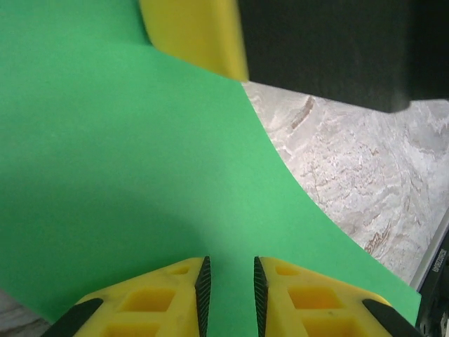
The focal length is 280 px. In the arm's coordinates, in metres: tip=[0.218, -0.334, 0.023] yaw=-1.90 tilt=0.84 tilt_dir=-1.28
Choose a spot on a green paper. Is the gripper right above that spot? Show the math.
Green paper: at (141, 164)
Where the gripper would land: (214, 265)
Offset right in the picture ≈ -0.028 m
Offset up in the picture ≈ 0.037 m
Picture right, in the arm's axes = (cos(yaw), sin(yaw)) = (cos(-1.90), sin(-1.90)) = (-0.323, -0.946)
Picture up, in the arm's axes = (-sin(yaw), cos(yaw)) = (0.946, -0.323)
Move = offset right × picture right + offset up × picture up = -0.028 × (-0.323, -0.946) + 0.037 × (0.946, -0.323) = (0.044, 0.015) m
Goal = tip + move = (0.218, -0.334) + (0.044, 0.015) = (0.262, -0.319) m
Distance to move = √(0.044² + 0.015²) = 0.046 m
Lined up (within 0.02 m)? 0.046 ≥ 0.02, so no
